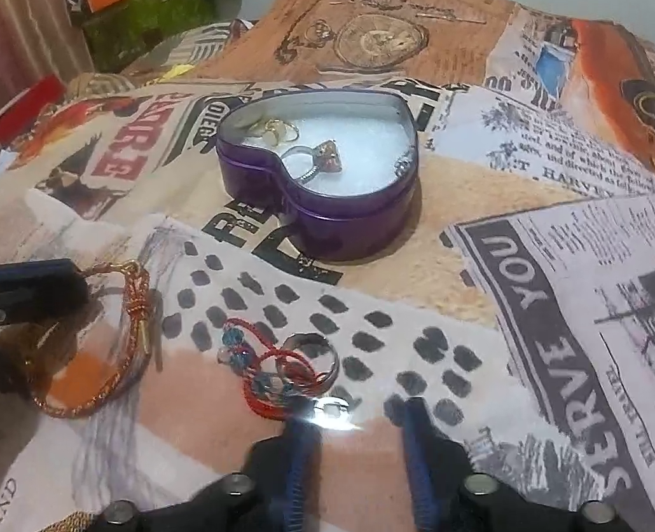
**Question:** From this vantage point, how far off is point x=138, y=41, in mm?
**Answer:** 1258 millimetres.

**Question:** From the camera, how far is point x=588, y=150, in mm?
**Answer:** 211 millimetres.

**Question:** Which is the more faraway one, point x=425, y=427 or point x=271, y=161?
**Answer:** Point x=271, y=161.

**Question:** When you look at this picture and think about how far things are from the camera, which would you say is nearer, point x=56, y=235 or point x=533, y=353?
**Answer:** Point x=533, y=353.

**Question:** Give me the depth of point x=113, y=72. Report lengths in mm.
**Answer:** 1445 millimetres.

